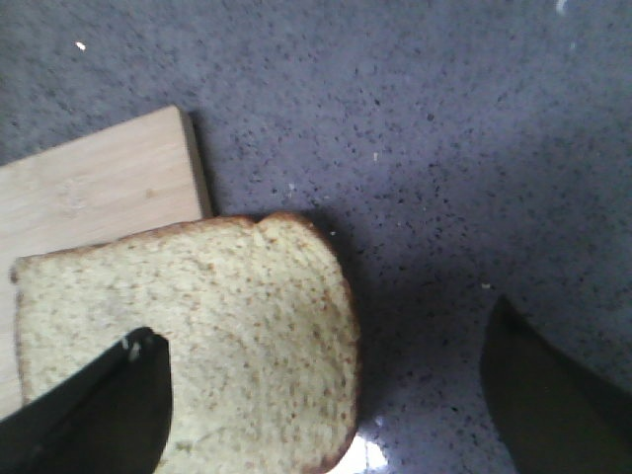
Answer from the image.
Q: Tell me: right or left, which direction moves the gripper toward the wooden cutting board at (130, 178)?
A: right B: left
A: B: left
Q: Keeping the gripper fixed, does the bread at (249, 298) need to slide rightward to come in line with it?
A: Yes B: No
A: A: Yes
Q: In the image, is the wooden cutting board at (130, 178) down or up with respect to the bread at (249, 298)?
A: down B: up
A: B: up
